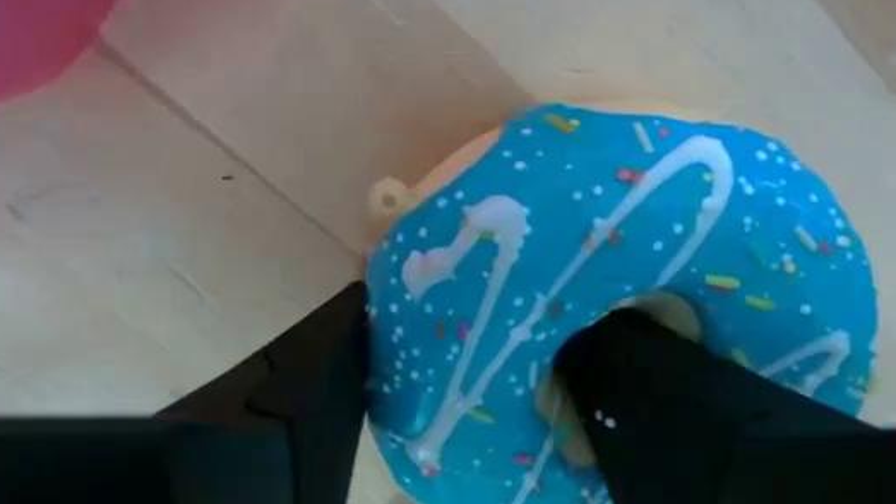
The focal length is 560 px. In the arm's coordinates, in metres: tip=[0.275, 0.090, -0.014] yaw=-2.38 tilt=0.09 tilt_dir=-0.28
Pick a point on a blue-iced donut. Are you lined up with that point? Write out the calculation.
Blue-iced donut: at (609, 208)
Where the gripper would land: (472, 309)
Error right in the picture ≈ 0.016 m
Error up in the picture ≈ 0.028 m
Picture right, in the arm's axes = (cos(yaw), sin(yaw)) = (cos(-2.38), sin(-2.38)) = (-0.724, -0.690)
Picture up, in the arm's axes = (-sin(yaw), cos(yaw)) = (0.690, -0.724)
Move = error right * picture right + error up * picture up = 0.016 * (-0.724, -0.690) + 0.028 * (0.690, -0.724) = (0.008, -0.031) m
New position = tip + move = (0.275, 0.090) + (0.008, -0.031) = (0.283, 0.059) m
Length of the move = sqrt(0.008^2 + (-0.031)^2) = 0.032 m
Lined up (within 0.02 m)? 0.032 >= 0.02, so no
